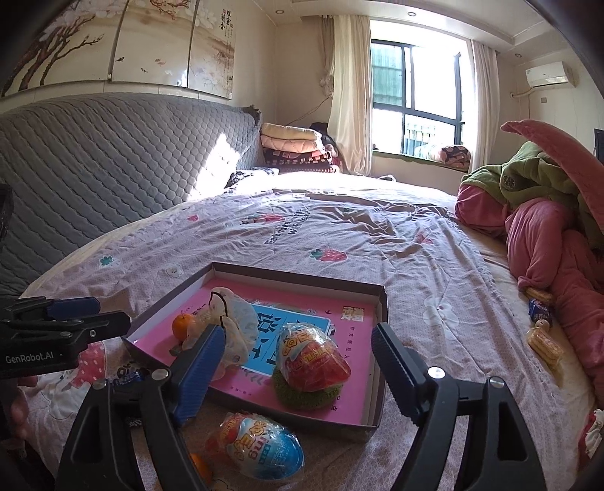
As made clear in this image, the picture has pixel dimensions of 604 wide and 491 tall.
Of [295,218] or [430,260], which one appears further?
[295,218]

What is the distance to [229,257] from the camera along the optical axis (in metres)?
0.48

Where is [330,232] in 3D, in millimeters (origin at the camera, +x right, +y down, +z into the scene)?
(79, -81, 588)

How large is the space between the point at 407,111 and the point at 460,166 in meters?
1.18

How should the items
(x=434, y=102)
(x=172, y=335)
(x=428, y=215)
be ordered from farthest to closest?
(x=434, y=102)
(x=428, y=215)
(x=172, y=335)

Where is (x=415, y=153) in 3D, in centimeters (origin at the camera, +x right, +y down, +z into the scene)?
(173.8, -165.6, 287.9)

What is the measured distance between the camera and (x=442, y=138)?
2.60 meters

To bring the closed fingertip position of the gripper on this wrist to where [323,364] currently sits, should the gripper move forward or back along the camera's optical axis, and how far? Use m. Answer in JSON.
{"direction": "forward", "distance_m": 0.048}

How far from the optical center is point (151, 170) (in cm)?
76.9

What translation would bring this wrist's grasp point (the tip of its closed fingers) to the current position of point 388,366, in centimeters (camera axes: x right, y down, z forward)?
(3.8, 0.9, -3.9)

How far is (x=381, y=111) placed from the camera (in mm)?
2693

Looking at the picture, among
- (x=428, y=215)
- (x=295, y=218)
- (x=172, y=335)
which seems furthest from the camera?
(x=428, y=215)

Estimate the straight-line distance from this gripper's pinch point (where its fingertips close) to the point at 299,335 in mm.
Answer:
71

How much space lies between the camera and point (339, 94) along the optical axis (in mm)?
2077

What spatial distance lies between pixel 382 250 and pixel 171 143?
1.01 metres

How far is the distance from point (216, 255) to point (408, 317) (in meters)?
0.39

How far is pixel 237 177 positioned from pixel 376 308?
49.86 inches

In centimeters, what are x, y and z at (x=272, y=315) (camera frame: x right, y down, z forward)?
(-3.8, 7.0, 31.5)

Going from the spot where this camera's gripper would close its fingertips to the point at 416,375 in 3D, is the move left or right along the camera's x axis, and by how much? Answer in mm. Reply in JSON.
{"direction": "right", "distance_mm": 43}

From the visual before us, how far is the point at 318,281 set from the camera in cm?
35.8

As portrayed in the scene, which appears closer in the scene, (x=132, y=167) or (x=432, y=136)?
(x=132, y=167)

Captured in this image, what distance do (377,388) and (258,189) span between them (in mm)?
976

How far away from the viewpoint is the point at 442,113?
2.40 metres

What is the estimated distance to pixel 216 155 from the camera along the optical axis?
1.20m

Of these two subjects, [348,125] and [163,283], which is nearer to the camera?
[163,283]

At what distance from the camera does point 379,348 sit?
103mm

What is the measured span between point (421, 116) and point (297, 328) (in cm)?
368.6
